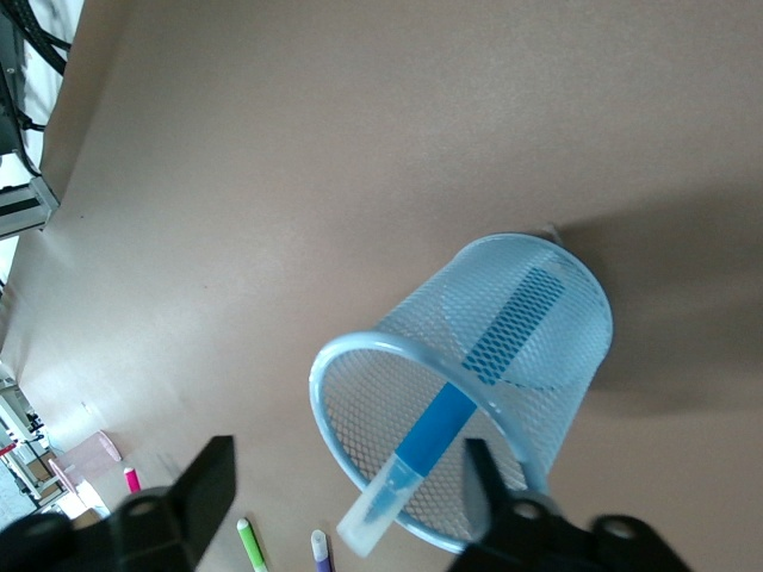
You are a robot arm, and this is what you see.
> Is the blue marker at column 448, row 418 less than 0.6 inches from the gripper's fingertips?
no
